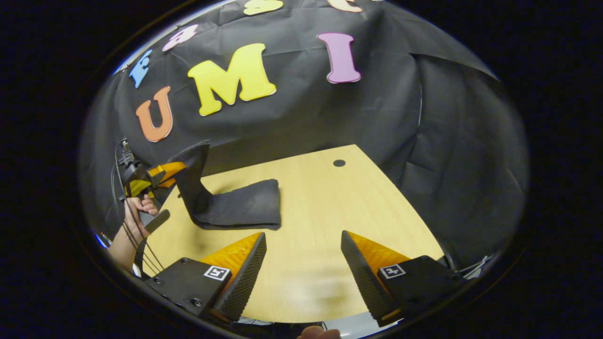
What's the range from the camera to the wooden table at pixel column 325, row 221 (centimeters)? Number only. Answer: 40
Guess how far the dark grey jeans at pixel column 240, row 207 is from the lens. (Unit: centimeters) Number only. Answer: 44
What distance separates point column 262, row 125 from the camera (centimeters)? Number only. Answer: 59
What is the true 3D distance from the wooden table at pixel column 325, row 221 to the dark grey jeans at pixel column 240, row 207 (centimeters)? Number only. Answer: 26
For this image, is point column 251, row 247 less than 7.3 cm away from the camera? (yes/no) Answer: No
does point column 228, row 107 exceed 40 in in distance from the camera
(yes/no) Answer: No
